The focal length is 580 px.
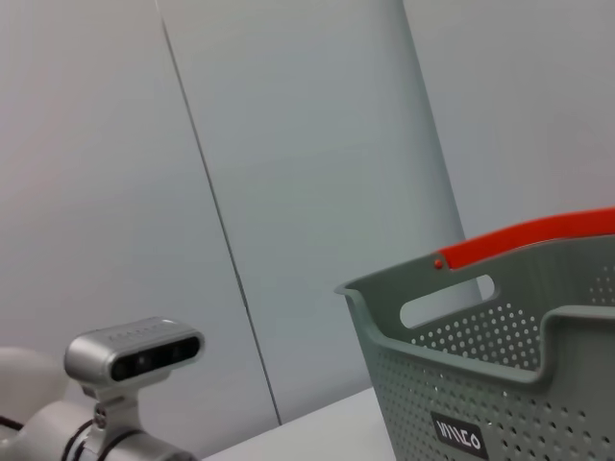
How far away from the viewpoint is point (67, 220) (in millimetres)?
749

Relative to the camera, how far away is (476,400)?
1.127 ft

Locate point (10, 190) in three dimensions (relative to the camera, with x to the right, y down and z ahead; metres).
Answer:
(-0.377, -0.051, 0.728)

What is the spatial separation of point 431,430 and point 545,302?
0.249 metres

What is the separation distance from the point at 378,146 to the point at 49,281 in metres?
0.496

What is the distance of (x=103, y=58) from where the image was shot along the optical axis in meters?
0.765

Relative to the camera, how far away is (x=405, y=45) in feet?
2.957

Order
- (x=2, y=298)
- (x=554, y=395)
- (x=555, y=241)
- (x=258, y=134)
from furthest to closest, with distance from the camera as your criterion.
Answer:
(x=258, y=134) → (x=2, y=298) → (x=555, y=241) → (x=554, y=395)

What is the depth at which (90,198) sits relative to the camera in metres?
0.759

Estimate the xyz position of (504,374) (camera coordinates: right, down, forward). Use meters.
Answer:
(0.098, 0.073, 0.302)

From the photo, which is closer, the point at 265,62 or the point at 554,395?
the point at 554,395

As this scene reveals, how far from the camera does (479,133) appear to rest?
80.2 cm

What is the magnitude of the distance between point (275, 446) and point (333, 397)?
15.2cm

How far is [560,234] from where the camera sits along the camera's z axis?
589 millimetres

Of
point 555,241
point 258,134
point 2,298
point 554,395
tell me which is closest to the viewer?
point 554,395

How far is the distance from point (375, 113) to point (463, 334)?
1.369ft

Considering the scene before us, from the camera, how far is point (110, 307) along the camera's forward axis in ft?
2.503

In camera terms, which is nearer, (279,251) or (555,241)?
(555,241)

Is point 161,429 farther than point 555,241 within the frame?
Yes

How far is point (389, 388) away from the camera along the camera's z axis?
466 mm

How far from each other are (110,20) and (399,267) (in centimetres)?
51.0

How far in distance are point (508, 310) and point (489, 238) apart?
0.250 ft

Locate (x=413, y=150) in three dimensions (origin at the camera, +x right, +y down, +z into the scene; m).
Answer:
(0.154, -0.128, 0.908)
